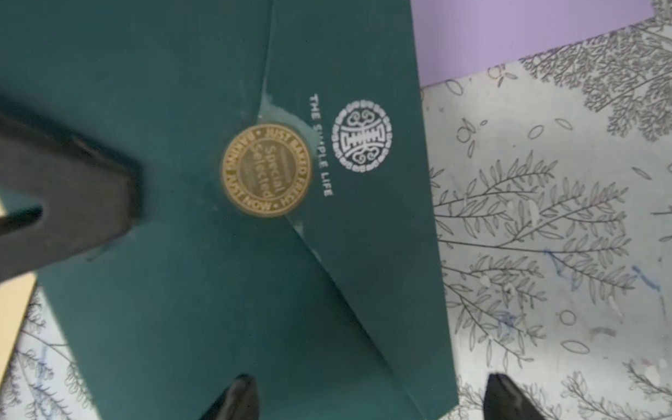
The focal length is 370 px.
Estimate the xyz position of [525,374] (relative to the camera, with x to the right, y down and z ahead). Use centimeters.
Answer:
(7.8, 6.3, 14.8)

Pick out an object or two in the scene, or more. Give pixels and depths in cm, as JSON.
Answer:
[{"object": "dark green paper envelope", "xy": [169, 27], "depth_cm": 9.0}, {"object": "round gold sticker", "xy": [265, 170], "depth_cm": 10.4}]

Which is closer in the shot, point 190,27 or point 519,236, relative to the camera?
point 190,27

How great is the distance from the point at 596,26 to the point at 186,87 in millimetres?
161

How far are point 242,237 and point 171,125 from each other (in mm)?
33

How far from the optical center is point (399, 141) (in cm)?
11.5

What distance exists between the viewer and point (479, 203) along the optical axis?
0.150 metres

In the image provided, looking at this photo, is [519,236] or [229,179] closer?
[229,179]

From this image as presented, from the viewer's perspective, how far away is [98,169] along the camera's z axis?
8.6 centimetres

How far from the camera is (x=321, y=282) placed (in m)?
0.116

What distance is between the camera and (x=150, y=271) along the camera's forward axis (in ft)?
0.331

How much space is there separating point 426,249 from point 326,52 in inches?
2.67

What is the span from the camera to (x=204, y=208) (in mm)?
101

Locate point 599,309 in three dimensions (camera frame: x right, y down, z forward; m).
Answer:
(0.109, 0.038, 0.144)

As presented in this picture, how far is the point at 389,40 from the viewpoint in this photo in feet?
0.349

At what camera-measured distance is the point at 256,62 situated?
0.097 metres

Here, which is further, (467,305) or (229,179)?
(467,305)

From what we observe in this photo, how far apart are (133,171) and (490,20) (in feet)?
0.470
